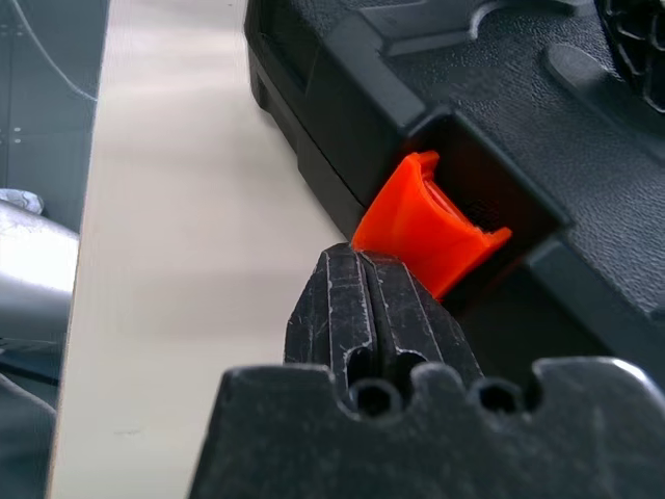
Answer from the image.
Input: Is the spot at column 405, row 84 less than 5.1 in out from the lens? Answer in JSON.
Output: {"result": true}
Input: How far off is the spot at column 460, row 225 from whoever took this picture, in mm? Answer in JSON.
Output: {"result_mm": 90}
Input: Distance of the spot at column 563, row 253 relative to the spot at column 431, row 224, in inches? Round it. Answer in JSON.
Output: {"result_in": 1}
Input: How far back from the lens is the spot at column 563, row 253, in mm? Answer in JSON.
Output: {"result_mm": 82}
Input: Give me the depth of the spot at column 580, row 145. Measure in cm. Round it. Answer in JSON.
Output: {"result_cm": 10}
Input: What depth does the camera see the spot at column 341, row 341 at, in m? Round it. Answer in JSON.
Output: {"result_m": 0.07}
